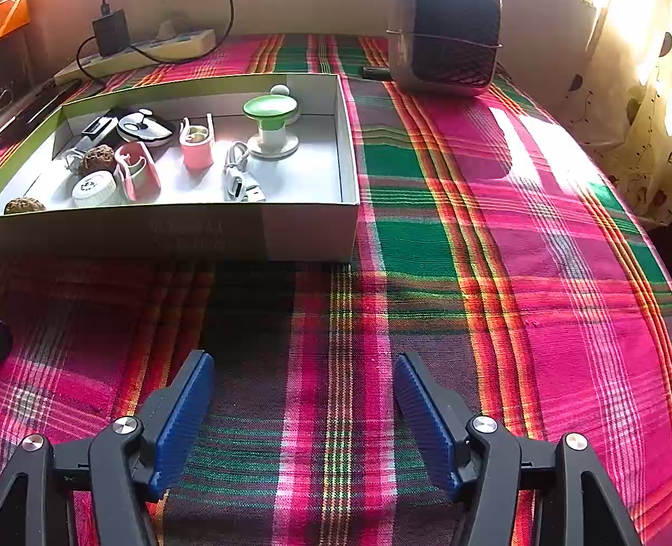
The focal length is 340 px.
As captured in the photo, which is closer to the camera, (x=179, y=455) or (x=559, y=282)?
(x=179, y=455)

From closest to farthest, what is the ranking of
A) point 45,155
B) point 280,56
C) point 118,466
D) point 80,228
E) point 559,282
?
1. point 118,466
2. point 80,228
3. point 559,282
4. point 45,155
5. point 280,56

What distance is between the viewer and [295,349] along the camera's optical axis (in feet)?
0.420

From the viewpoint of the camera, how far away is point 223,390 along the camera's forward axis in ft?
0.376

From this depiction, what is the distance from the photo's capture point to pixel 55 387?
102 mm

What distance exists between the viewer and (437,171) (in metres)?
0.209

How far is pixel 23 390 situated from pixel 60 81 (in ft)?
1.606

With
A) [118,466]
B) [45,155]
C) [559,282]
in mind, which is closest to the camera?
[118,466]

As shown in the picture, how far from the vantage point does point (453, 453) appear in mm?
69

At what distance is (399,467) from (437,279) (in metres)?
0.086

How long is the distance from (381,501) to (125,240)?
15.1cm

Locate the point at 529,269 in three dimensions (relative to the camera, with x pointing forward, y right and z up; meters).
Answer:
(0.164, 0.106, 0.002)

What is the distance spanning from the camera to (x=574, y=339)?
0.454 feet

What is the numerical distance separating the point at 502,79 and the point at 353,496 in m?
0.527

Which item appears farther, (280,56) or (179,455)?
(280,56)

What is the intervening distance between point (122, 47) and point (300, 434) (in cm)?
53.6

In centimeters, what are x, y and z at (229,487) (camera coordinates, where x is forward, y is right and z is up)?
(9.3, -3.4, -7.2)

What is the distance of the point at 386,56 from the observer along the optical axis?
1.237ft

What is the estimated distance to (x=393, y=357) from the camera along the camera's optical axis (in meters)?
0.129

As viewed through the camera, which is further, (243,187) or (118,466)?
(243,187)

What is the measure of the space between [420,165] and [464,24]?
171mm

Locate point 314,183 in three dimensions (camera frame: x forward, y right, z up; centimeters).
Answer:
(18.8, -1.2, 5.1)

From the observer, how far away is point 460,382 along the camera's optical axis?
0.124m
